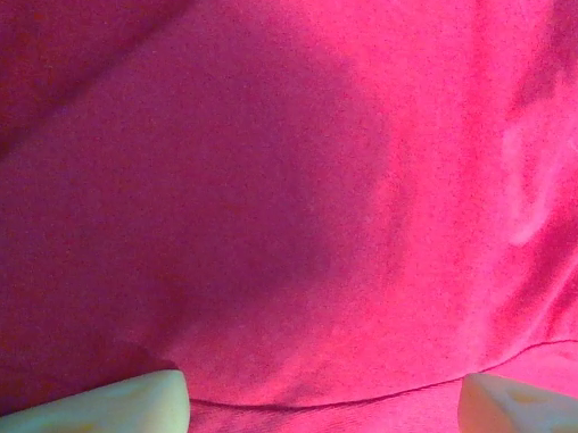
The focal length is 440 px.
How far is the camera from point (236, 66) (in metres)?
0.096

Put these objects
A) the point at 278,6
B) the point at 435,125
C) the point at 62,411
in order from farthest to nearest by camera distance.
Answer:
the point at 435,125 → the point at 278,6 → the point at 62,411

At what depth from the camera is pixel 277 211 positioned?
0.338ft

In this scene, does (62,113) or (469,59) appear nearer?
(62,113)

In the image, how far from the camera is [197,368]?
0.097m

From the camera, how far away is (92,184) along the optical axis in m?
0.084

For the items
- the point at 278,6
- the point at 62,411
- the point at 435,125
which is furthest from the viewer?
the point at 435,125

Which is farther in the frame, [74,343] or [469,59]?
[469,59]

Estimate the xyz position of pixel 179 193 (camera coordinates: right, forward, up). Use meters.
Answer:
(-0.022, 0.093, 0.005)

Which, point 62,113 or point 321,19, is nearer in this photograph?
point 62,113

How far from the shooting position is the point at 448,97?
0.413ft

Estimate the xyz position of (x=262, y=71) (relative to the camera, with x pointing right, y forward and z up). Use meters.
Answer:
(-0.006, 0.099, 0.032)

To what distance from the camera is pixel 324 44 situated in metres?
0.106

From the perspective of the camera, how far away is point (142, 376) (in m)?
0.087

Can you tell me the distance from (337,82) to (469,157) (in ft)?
0.162

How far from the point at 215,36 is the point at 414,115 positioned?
5.8 cm

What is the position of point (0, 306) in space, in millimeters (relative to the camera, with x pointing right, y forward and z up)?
(-50, 78, -16)

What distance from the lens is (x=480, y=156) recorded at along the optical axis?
5.17 inches

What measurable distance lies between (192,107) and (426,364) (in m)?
0.097

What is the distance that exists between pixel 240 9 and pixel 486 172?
0.085 meters

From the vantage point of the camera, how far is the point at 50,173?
81mm
